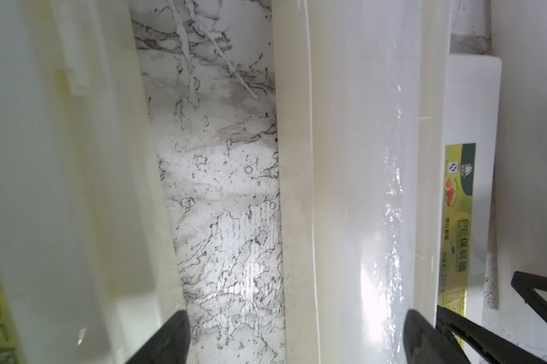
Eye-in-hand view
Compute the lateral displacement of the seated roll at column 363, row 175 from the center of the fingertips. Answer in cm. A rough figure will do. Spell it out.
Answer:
Three centimetres to the right
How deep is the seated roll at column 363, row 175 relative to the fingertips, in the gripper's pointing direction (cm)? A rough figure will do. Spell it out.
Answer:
Four centimetres
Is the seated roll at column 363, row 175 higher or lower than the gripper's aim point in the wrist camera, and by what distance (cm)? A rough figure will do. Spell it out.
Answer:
Three centimetres up
